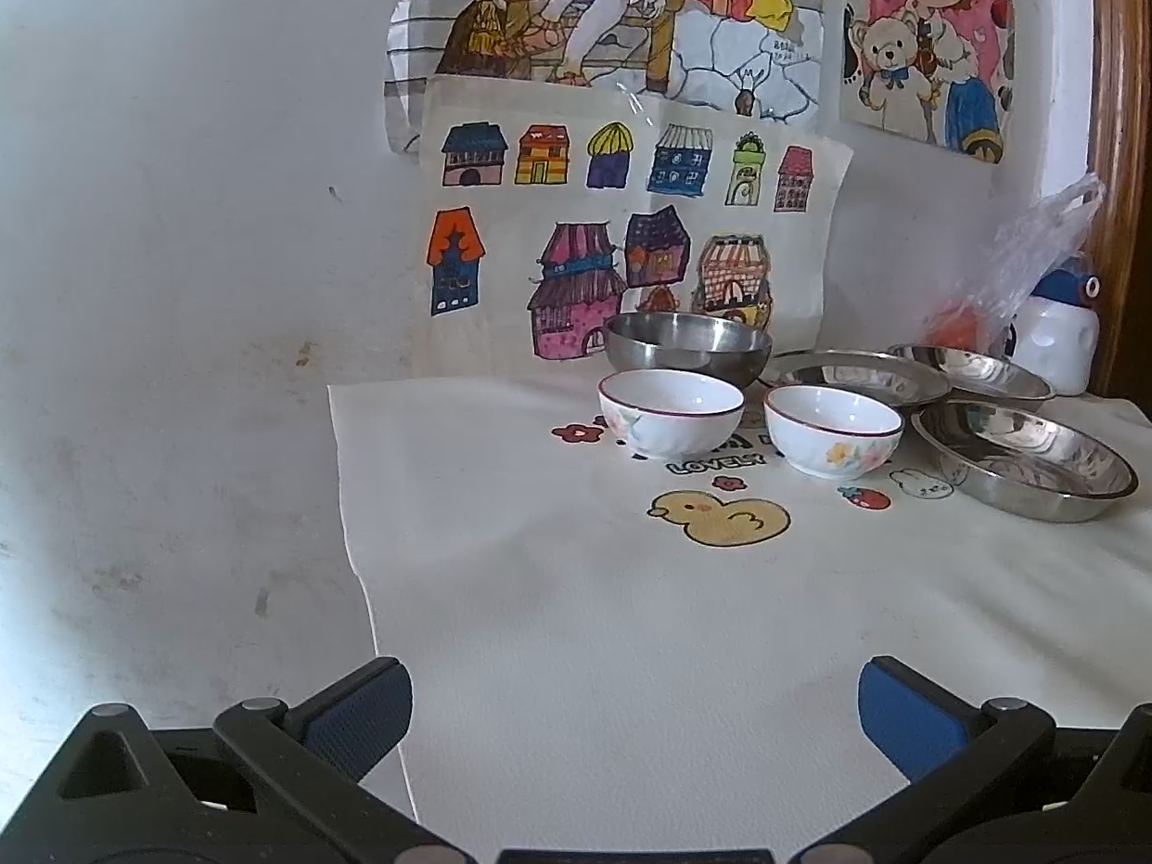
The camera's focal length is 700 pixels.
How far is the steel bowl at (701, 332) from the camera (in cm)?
50.1
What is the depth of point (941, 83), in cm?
57.8
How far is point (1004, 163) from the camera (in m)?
0.651
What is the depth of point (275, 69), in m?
0.369
